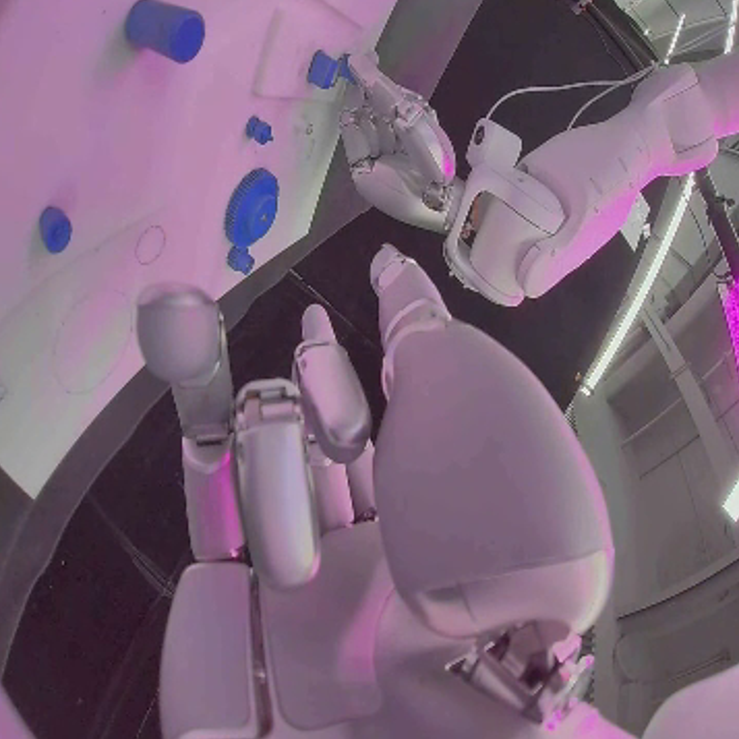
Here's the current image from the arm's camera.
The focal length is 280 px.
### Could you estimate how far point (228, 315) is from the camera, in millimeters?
305mm

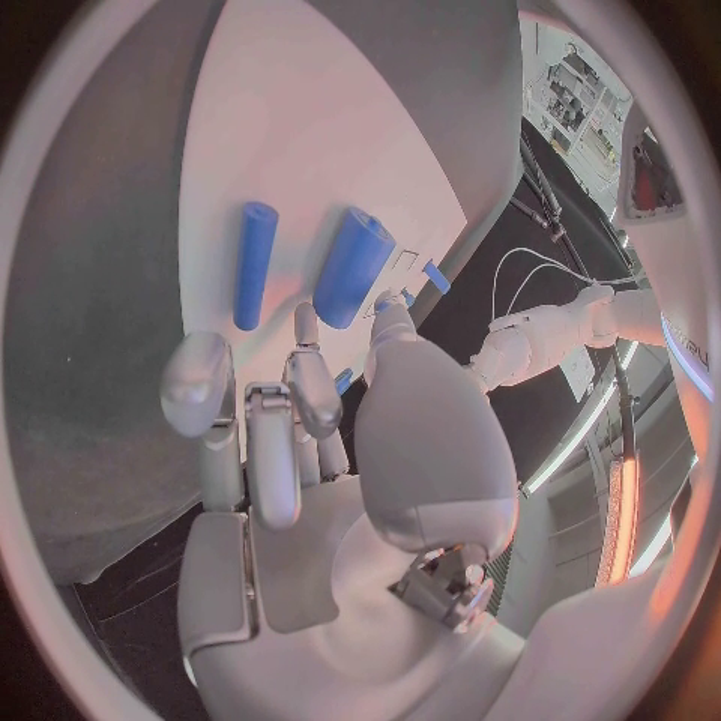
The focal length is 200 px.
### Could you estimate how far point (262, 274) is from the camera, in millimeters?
79mm

